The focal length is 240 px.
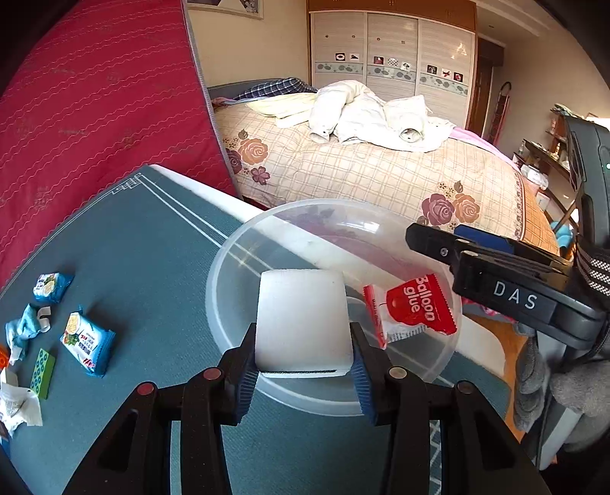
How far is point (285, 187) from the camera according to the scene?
89.8 centimetres

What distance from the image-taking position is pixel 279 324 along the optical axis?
10.5 centimetres

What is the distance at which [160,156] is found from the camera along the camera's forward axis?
553mm

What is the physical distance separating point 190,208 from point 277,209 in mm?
156

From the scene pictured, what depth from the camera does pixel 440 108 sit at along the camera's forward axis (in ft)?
7.475

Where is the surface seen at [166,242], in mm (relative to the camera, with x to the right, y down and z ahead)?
(-181, -35, 267)

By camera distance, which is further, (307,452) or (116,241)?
(116,241)

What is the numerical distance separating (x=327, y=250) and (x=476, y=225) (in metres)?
0.790

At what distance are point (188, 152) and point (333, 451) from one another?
81.0cm

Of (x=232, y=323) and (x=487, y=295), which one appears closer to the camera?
(x=487, y=295)

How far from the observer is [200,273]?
0.236 metres

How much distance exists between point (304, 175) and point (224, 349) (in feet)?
2.774

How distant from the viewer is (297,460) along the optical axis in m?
0.125

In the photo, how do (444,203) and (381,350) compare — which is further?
(444,203)

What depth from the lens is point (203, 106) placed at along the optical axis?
1.991 feet

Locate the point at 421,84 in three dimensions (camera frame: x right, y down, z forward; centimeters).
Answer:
(154.3, -248.6, 215.0)

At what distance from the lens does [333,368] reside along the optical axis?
0.316ft

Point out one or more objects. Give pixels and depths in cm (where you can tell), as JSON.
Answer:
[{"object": "bed", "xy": [381, 179], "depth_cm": 80.8}, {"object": "white foam sponge", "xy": [303, 320], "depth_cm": 10.6}, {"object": "crumpled blue wrapper", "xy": [23, 329]}, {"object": "red mattress", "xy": [95, 114]}, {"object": "teal table mat", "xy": [145, 244], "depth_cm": 26.6}, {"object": "green studded block", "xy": [42, 373]}]
